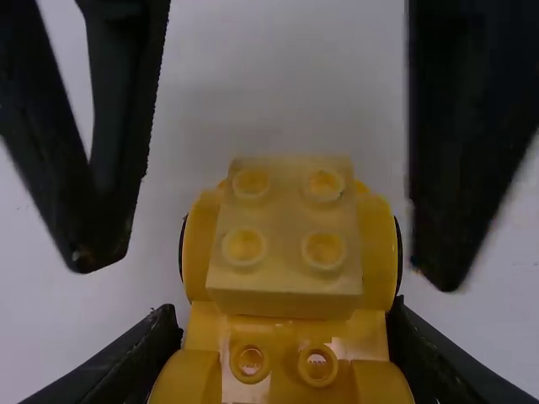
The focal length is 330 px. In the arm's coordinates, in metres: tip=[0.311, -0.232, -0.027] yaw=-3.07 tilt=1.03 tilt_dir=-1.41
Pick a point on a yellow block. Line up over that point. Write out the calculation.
Yellow block: at (285, 260)
Spot straight below the gripper: (278, 324)
Gap right in the picture ≈ 0.006 m
Gap up in the picture ≈ 0.008 m
Picture right, in the arm's axes = (cos(yaw), sin(yaw)) = (cos(-3.07), sin(-3.07)) = (-0.997, -0.072)
Picture up, in the arm's axes = (-sin(yaw), cos(yaw)) = (0.072, -0.997)
Move = gap right · picture right + gap up · picture up = 0.006 · (-0.997, -0.072) + 0.008 · (0.072, -0.997) = (-0.005, -0.008) m
Goal = tip + move = (0.311, -0.232) + (-0.005, -0.008) = (0.306, -0.240) m
Length of the move = √((-0.005)² + (-0.008)²) = 0.009 m
Lined up to begin with (within 0.02 m)? 0.009 < 0.02, so yes
